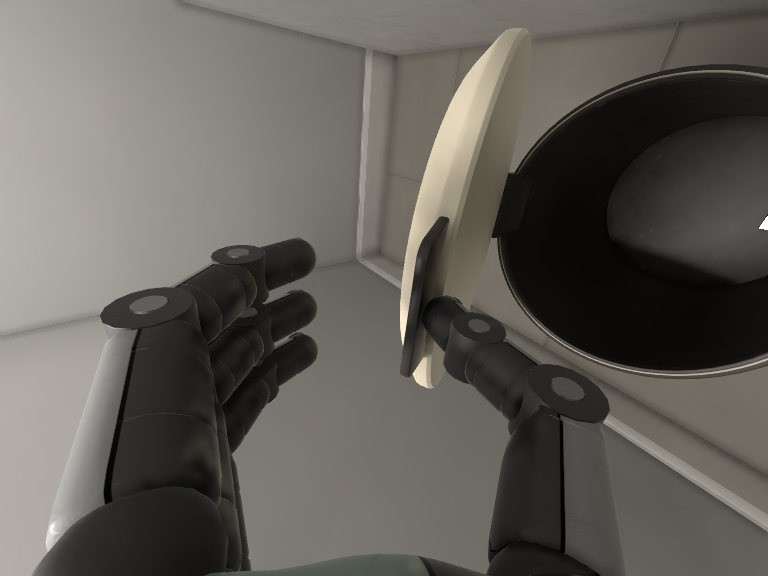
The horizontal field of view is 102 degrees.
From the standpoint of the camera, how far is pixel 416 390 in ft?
1.92

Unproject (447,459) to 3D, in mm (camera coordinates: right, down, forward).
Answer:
(96, 260, 470)

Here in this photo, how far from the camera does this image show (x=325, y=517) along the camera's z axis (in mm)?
389

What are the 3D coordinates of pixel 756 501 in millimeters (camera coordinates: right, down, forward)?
(528, 303, 440)

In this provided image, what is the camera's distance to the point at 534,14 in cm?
46.6

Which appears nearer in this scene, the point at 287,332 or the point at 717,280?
the point at 287,332

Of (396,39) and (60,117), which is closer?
(60,117)

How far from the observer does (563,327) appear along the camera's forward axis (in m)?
0.35

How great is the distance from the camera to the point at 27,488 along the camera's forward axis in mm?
388

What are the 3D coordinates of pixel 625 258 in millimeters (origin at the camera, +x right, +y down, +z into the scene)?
(415, -51, 533)

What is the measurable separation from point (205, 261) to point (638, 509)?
3.158ft

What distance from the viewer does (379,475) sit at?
17.33 inches

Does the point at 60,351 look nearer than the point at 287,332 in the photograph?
No

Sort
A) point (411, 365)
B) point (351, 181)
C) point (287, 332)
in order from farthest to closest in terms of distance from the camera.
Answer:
point (351, 181)
point (411, 365)
point (287, 332)

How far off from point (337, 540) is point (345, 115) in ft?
3.00

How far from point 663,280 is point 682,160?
18.1 cm

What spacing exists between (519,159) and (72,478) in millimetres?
766

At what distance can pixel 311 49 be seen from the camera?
736mm

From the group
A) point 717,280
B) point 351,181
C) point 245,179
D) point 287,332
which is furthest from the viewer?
point 351,181

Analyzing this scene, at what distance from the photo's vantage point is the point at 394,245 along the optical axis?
1066 mm

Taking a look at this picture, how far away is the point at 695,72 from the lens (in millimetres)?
213

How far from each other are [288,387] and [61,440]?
0.32 metres

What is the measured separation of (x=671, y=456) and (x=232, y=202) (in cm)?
100.4
